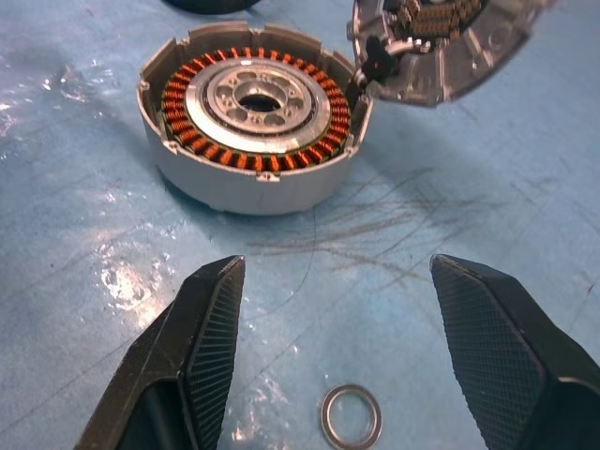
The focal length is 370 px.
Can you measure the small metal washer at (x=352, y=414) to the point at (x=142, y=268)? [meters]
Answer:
0.095 metres
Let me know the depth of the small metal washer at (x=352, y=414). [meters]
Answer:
0.127 metres
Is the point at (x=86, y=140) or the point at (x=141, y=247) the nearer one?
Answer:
the point at (x=141, y=247)
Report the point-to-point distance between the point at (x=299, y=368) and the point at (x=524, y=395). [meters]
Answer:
0.082 metres
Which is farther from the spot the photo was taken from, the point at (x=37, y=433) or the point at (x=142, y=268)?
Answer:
the point at (x=142, y=268)
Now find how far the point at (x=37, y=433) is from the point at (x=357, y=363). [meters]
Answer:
0.105 metres
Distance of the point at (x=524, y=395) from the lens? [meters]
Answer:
0.063 metres
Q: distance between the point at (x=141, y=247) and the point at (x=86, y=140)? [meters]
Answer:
0.065 metres
